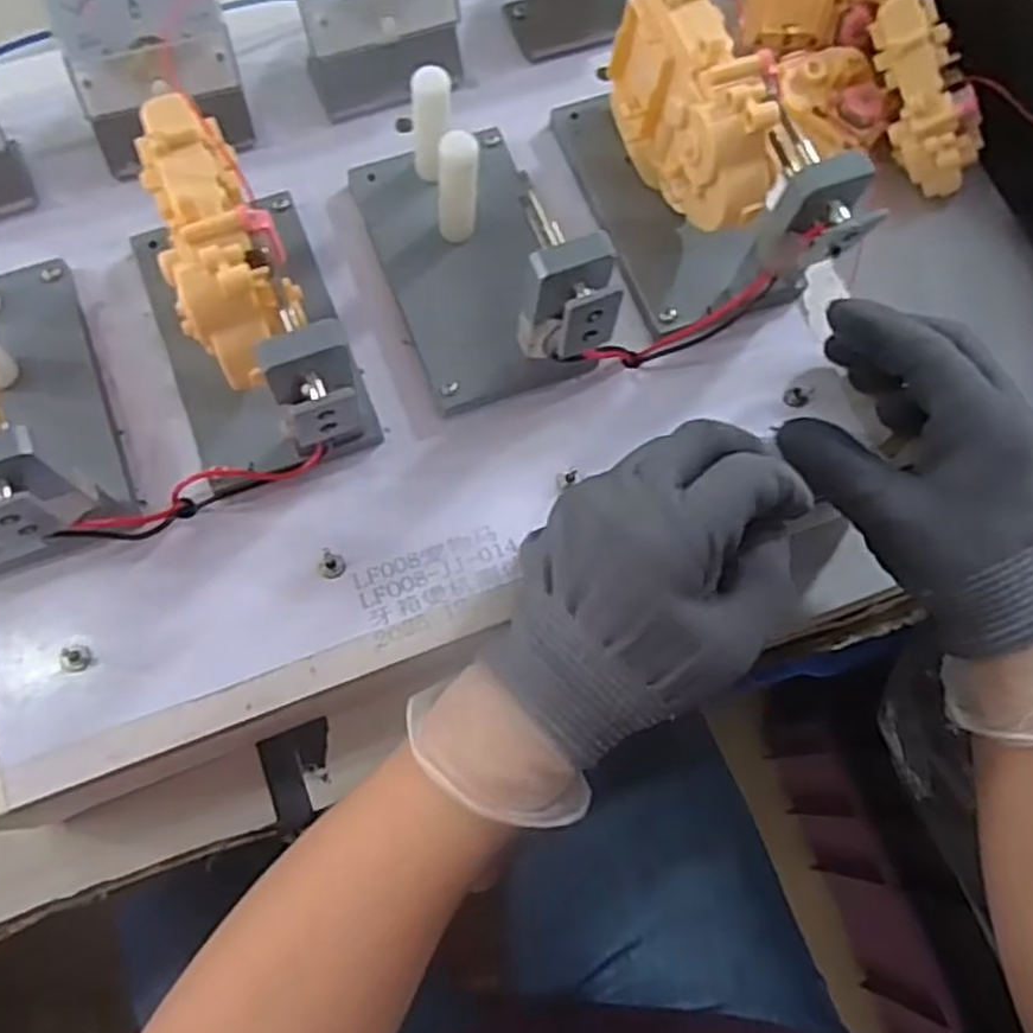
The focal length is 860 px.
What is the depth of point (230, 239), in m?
0.27
